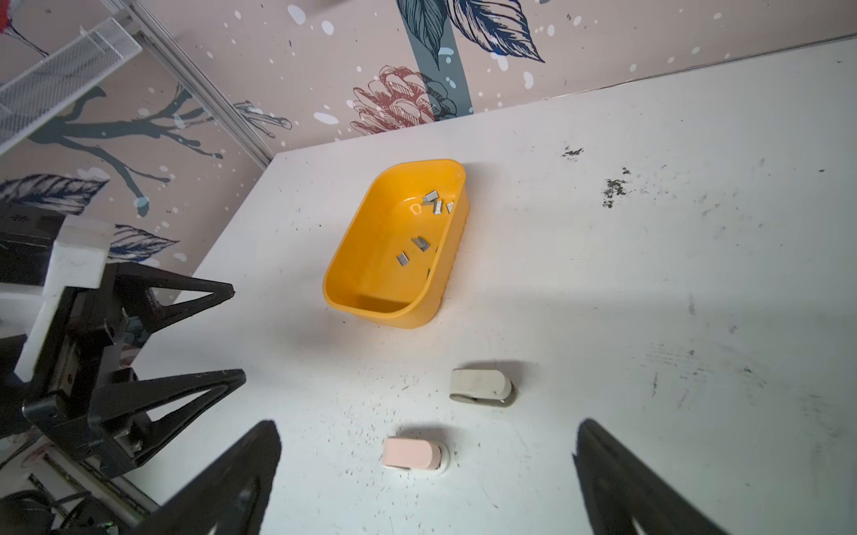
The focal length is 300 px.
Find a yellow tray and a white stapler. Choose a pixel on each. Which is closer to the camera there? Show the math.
Yellow tray: pixel (394, 317), depth ≈ 33.4 cm
White stapler: pixel (482, 387), depth ≈ 28.9 cm
Comparison: 28.9 < 33.4
Closer: white stapler
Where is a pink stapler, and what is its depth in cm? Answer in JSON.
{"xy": [415, 454], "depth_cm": 28.3}
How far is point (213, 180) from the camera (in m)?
0.783
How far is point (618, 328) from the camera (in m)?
0.306
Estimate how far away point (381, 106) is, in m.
0.677
